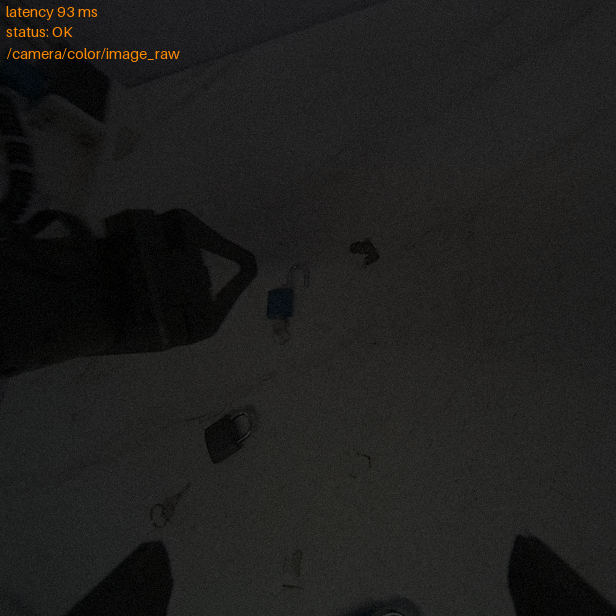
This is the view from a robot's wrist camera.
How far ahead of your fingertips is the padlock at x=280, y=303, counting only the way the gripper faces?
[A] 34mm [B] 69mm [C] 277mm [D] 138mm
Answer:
[C]
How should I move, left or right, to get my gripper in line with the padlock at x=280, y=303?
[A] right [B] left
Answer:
[B]
